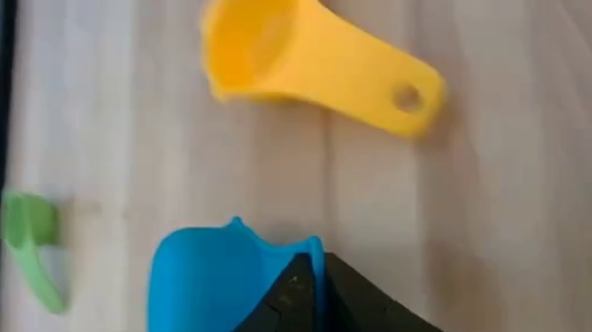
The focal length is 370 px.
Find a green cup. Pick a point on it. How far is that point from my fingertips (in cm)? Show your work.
Where the fingertips would meet: at (317, 275), depth ≈ 11.0 cm
Green cup: at (29, 225), depth ≈ 35.6 cm
Ahead = object depth − fingertip depth = 35.6 − 11.0 = 24.6 cm
Right of the fingertips ≈ -25.5 cm
Down from the fingertips ≈ -0.4 cm
Distance = √(ahead² + right² + down²) = √(24.6² + (-25.5)² + (-0.4)²) = 35.4 cm
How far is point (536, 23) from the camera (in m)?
0.14
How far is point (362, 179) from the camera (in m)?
0.18
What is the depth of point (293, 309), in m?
0.07
